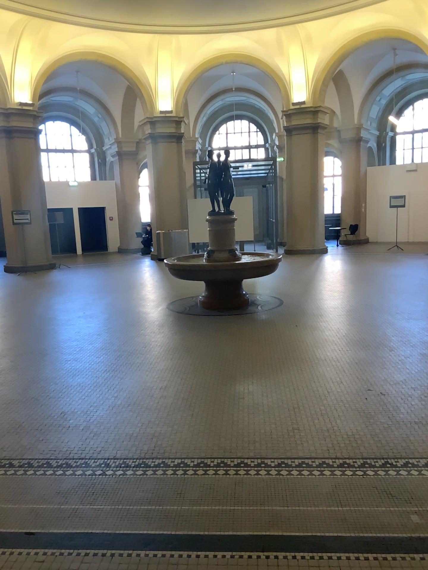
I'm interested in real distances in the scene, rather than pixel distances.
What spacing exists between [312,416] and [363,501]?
1.04 metres

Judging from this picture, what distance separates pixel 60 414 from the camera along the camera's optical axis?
12.2 feet

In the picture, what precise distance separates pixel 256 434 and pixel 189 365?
167cm

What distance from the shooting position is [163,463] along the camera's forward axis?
2.95 meters

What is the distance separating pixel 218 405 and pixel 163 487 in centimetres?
119

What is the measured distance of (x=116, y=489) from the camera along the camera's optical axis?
8.78 feet

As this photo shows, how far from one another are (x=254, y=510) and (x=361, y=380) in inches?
81.0

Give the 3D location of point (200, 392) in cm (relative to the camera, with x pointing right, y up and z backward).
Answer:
(-11, -99, -412)

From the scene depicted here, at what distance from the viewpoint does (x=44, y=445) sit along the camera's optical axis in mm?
3240

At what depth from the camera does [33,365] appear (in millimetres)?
4902

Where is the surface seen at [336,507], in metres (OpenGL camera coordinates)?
(0.64, -1.18, -2.44)

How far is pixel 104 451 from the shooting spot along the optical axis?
10.2 ft

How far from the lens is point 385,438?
3.11 m

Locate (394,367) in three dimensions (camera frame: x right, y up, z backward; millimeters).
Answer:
(1707, -835, -4449)

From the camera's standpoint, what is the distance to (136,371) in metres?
4.67

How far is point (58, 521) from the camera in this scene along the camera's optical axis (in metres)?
2.42
